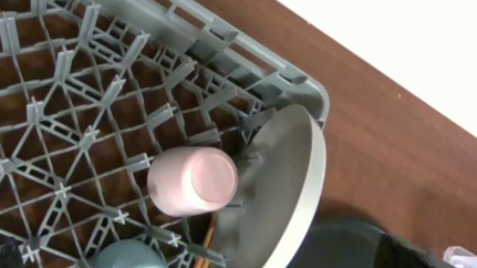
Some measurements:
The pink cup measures six centimetres across.
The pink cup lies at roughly thirty-two centimetres from the camera.
